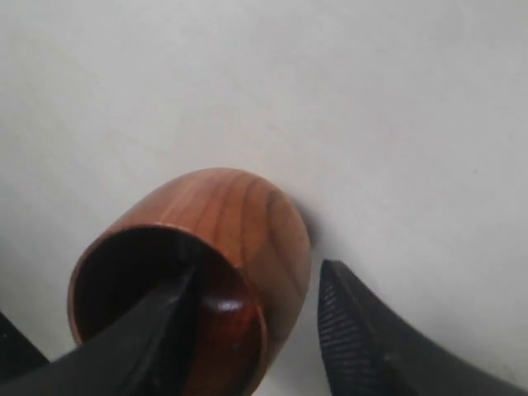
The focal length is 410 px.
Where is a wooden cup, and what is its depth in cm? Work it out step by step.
Location: (224, 220)
Edge pixels: (107, 230), (295, 321)
Size in pixels = √((295 − 107)² + (321 − 230)²) = 209 px
Real size ≈ 6.6 cm
Distance from the camera = focal length × real size ÷ size in pixels = 410 × 6.6 ÷ 209 = 12.9 cm
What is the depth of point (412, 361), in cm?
7.0
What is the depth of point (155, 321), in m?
0.08
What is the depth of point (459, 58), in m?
0.16
